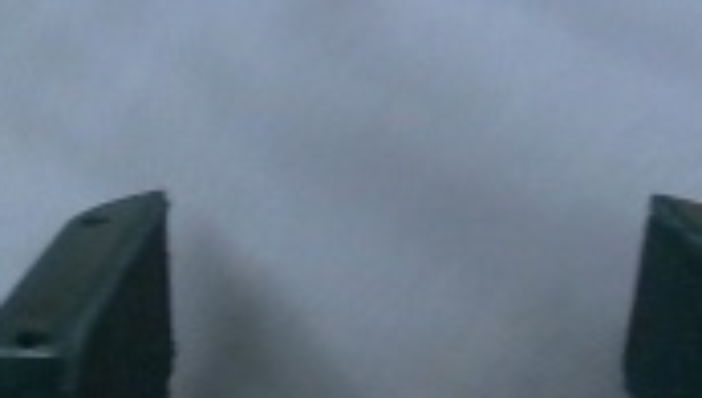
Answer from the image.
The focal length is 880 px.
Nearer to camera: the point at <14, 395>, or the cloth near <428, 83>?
Of the point at <14, 395> and the cloth near <428, 83>, nearest the camera position is the point at <14, 395>.

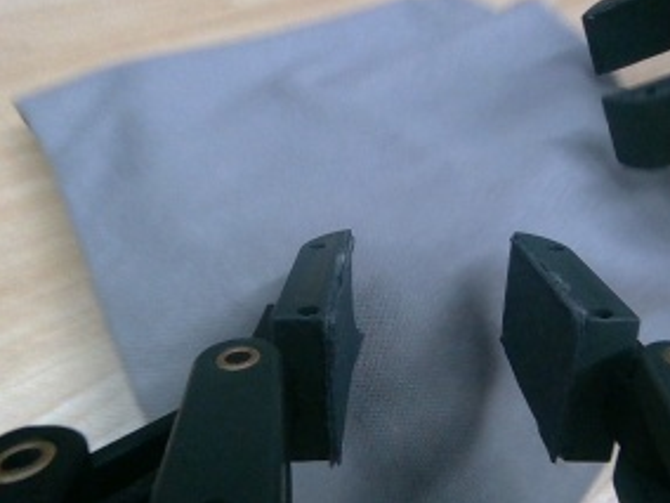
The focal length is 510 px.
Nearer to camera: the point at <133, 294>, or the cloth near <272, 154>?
Of the point at <133, 294> and the cloth near <272, 154>, nearest the camera position is the point at <133, 294>.

